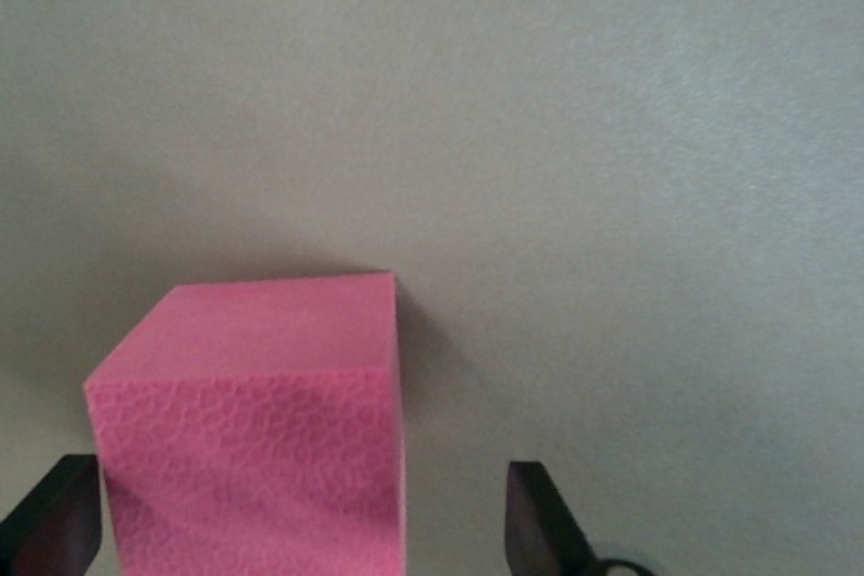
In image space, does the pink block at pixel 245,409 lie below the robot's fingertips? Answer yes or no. no
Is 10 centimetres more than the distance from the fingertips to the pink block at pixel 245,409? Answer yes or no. yes
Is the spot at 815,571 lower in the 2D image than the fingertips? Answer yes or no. yes
